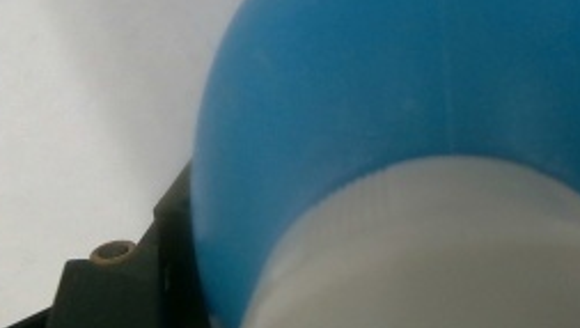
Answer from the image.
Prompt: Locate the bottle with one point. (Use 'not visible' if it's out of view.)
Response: (429, 83)

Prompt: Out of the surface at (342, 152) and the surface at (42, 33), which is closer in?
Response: the surface at (342, 152)

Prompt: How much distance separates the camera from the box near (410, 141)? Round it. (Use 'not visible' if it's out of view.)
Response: not visible

